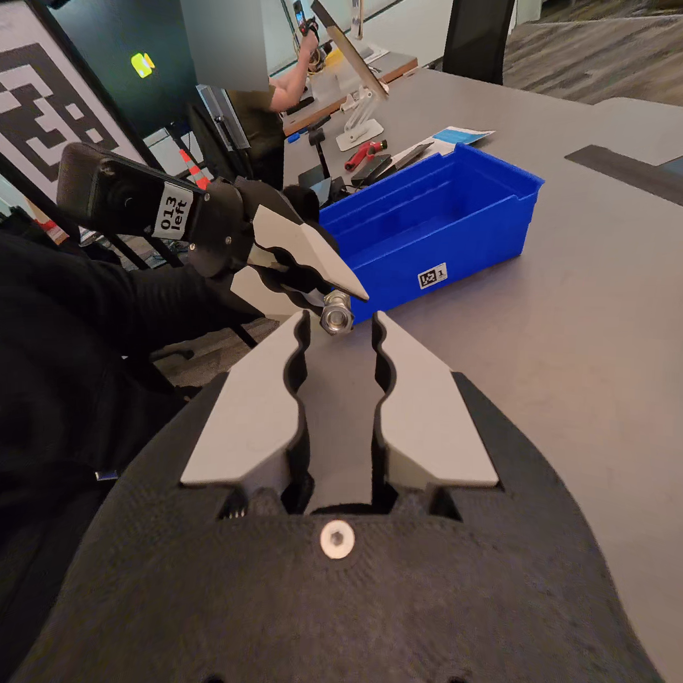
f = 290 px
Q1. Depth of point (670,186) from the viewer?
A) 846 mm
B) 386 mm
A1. B) 386 mm

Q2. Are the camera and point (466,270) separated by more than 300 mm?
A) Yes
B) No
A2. A) Yes

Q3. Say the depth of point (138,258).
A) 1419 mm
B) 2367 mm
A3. B) 2367 mm

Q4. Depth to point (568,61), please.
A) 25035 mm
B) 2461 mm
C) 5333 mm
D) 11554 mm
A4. B) 2461 mm

